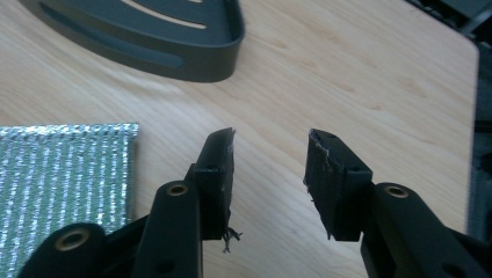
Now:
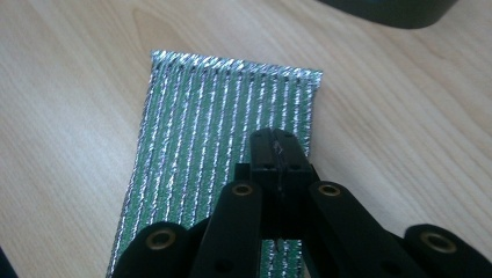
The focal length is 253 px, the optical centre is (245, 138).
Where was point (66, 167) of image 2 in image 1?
out of view
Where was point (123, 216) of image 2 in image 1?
out of view
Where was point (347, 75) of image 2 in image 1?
[167, 122]
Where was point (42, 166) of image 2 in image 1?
out of view
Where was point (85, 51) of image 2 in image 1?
out of view
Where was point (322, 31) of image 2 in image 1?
[144, 92]
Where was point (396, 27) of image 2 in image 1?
[202, 82]
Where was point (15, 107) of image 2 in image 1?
out of view
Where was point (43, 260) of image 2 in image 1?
out of view
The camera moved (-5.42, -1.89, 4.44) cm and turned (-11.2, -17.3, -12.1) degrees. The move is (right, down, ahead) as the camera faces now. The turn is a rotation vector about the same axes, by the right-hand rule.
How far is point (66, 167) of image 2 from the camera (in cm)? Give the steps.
Same point in image 1: out of view, so can't triangulate
Depth by eye ≈ 13.0 cm
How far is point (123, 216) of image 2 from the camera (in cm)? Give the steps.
Same point in image 1: out of view, so can't triangulate
Depth by eye ≈ 12.6 cm
